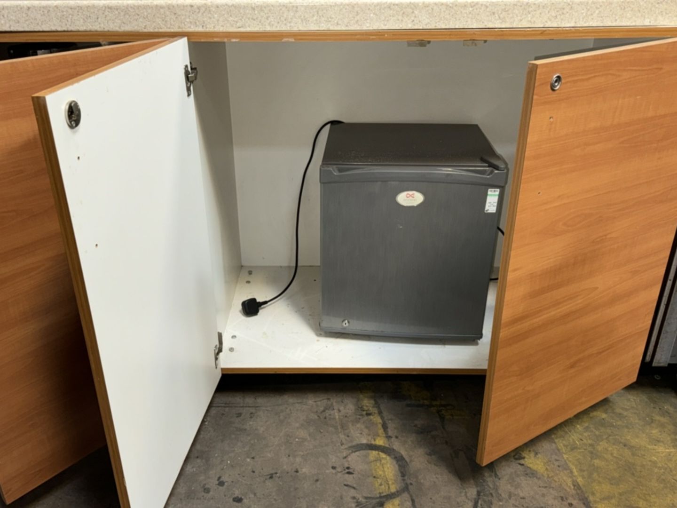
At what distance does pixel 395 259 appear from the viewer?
1.28 meters

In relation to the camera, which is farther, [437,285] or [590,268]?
[437,285]

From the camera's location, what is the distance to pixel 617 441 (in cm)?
123

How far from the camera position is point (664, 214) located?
1.08 metres

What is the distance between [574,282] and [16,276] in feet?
2.99

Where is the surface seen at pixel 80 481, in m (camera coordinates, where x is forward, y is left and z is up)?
(1.11, 0.50, -0.44)

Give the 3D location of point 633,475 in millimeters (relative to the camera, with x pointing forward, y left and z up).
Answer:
(1153, -570, -429)

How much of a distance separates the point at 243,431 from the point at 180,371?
0.95ft

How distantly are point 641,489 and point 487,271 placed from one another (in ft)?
1.64

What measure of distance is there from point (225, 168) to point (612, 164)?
865 mm

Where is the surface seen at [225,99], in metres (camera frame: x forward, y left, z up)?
(1.41, 0.28, 0.38)

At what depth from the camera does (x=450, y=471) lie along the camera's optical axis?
1151 mm

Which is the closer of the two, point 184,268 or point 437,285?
point 184,268

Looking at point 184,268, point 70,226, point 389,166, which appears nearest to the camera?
point 70,226

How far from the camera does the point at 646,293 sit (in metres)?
1.16

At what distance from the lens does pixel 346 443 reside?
3.96 ft

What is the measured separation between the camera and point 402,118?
5.03 feet

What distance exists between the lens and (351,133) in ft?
4.68

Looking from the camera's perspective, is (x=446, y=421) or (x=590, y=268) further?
(x=446, y=421)

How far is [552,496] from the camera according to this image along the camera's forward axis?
110cm

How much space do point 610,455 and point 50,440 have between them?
3.55ft

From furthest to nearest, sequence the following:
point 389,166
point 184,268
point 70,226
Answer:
point 389,166
point 184,268
point 70,226

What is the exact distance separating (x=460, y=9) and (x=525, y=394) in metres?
0.67
